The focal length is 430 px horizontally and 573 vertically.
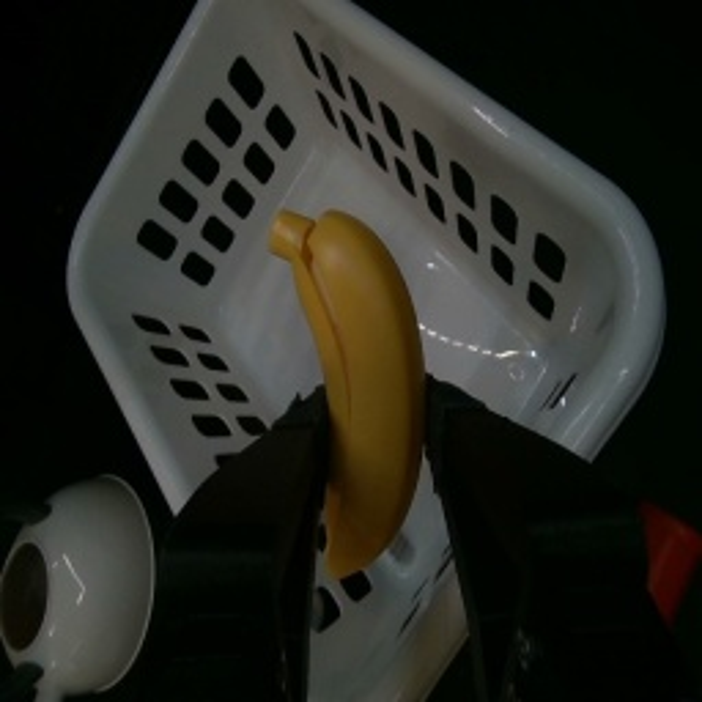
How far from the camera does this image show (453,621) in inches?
6.32

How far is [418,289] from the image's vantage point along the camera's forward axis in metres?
0.31

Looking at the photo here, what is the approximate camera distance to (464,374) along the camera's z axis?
28.7cm
